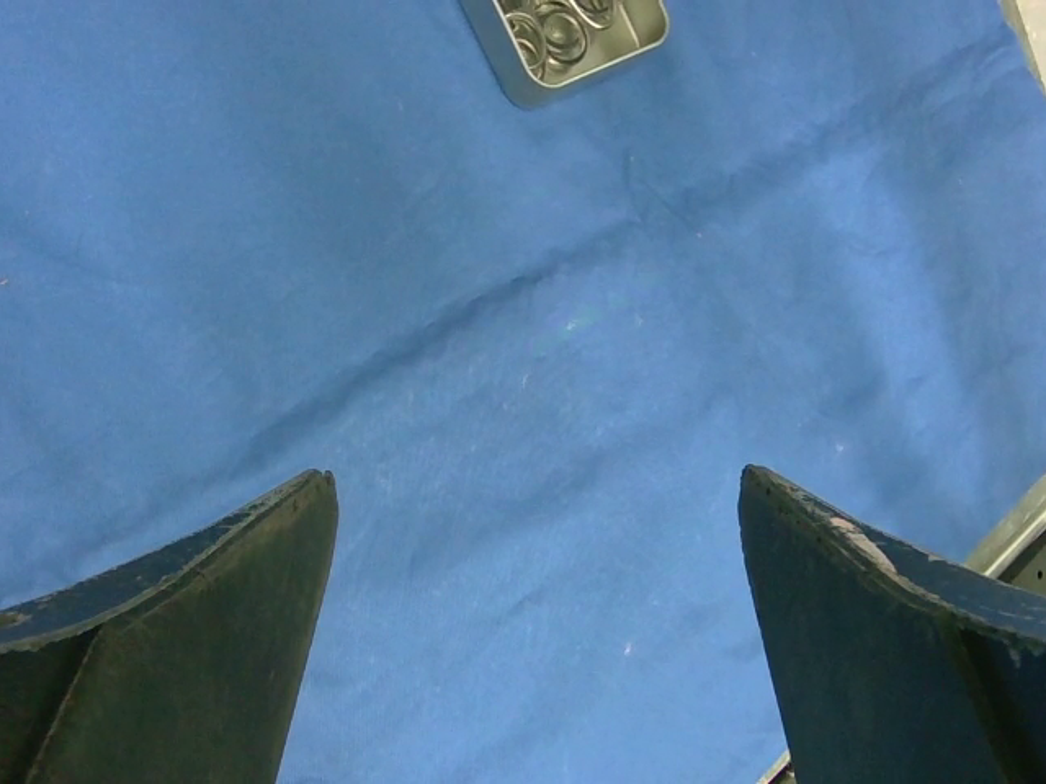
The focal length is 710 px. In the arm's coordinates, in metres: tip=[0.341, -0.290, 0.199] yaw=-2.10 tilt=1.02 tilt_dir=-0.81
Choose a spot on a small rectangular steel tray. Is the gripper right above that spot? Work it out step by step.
Small rectangular steel tray: pixel (554, 41)
Where the gripper would land: (374, 463)
Offset right in the picture ~ 0.085 m
Offset up in the picture ~ 0.209 m
Picture right, in the arm's axes = (cos(yaw), sin(yaw)) = (cos(-2.10), sin(-2.10)) = (-0.505, -0.863)
Picture up, in the arm's axes = (-sin(yaw), cos(yaw)) = (0.863, -0.505)
Move = offset right * picture right + offset up * picture up = 0.085 * (-0.505, -0.863) + 0.209 * (0.863, -0.505) = (0.137, -0.179) m
New position = tip + move = (0.341, -0.290) + (0.137, -0.179) = (0.478, -0.469) m
Distance to move = sqrt(0.137**2 + (-0.179)**2) = 0.225 m
Lined up (within 0.02 m)? 0.225 >= 0.02, so no
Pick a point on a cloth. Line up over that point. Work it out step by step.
Cloth: pixel (236, 262)
Where the gripper would land: (374, 463)
Offset right in the picture ~ -0.058 m
Offset up in the picture ~ 0.084 m
Picture right, in the arm's axes = (cos(yaw), sin(yaw)) = (cos(-2.10), sin(-2.10)) = (-0.505, -0.863)
Picture up, in the arm's axes = (-sin(yaw), cos(yaw)) = (0.863, -0.505)
Move = offset right * picture right + offset up * picture up = -0.058 * (-0.505, -0.863) + 0.084 * (0.863, -0.505) = (0.102, 0.008) m
New position = tip + move = (0.341, -0.290) + (0.102, 0.008) = (0.443, -0.282) m
Distance to move = sqrt(0.102**2 + 0.008**2) = 0.102 m
Lined up before the move (within 0.02 m)? 0.102 >= 0.02, so no
